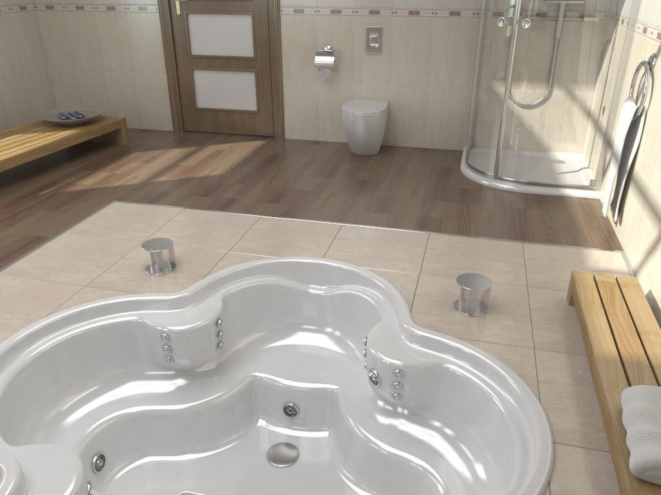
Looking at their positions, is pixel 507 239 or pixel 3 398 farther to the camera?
pixel 507 239

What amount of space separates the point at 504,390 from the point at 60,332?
5.93ft

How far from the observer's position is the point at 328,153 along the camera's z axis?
4613 millimetres

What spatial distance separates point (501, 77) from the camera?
143 inches

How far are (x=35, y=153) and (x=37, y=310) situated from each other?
6.29 feet

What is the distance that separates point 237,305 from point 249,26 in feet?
9.34

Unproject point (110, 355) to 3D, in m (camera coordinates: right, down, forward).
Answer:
(-0.98, 0.48, 2.55)

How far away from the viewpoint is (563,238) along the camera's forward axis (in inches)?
124

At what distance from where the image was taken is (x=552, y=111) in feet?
11.7

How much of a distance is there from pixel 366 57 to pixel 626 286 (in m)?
2.89

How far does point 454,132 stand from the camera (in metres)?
4.62

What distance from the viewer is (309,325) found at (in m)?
2.95

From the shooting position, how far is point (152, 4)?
4791mm

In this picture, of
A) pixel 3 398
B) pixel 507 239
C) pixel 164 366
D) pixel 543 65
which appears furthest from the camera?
pixel 543 65

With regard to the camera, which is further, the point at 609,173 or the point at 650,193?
the point at 609,173

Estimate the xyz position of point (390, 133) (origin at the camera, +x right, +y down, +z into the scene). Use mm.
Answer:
(496, -951, 4751)

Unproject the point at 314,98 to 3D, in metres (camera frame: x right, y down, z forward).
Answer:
(-0.13, -1.24, 4.79)

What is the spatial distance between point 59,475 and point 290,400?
3.72 feet

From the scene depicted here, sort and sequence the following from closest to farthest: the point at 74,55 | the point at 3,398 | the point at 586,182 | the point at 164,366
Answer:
the point at 3,398
the point at 164,366
the point at 586,182
the point at 74,55

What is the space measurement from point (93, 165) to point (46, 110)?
4.85 feet

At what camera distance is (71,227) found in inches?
129

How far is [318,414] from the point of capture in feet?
8.77

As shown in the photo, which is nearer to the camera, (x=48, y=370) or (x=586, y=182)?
(x=48, y=370)
